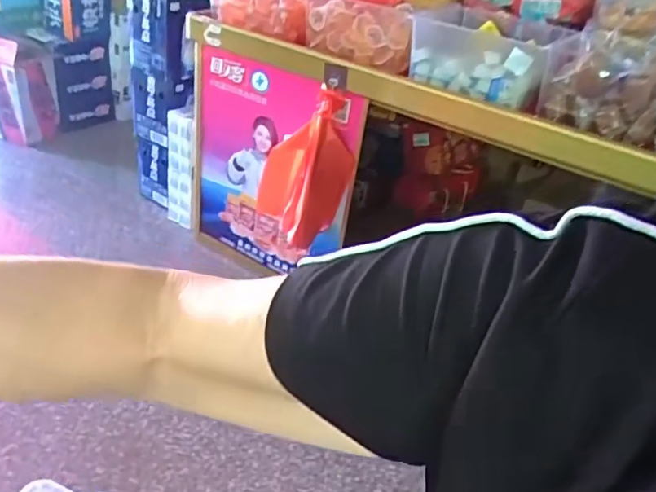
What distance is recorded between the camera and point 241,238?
1910 mm

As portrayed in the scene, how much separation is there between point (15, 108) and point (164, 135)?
1006 millimetres

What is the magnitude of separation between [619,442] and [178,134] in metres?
1.906

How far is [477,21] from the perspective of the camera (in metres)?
1.520

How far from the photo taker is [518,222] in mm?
224

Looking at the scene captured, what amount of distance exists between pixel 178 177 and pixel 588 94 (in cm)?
131.3

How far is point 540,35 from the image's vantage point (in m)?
1.557

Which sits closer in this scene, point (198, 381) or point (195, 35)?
point (198, 381)

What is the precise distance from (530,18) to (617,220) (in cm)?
156.4

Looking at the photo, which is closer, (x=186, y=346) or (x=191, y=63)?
(x=186, y=346)

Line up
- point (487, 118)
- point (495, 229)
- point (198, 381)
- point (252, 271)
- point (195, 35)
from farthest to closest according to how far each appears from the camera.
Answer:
point (252, 271)
point (195, 35)
point (487, 118)
point (198, 381)
point (495, 229)

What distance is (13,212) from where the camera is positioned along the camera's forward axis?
6.762 feet

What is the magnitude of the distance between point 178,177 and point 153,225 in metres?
0.244

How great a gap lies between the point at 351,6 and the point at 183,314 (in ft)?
4.524

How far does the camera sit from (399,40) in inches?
59.44

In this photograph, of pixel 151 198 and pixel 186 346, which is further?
pixel 151 198

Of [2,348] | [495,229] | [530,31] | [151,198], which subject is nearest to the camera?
[495,229]

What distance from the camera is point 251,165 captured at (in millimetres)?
1712

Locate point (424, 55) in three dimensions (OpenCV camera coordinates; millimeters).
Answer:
(231, -457, 1388)

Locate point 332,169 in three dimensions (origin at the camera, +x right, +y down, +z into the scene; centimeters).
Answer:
(1.0, -20.6, 153.0)

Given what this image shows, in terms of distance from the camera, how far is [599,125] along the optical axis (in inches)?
48.69

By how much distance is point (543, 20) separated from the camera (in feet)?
5.049

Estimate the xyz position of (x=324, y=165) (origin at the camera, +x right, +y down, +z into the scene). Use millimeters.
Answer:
(-10, -214, 1520)
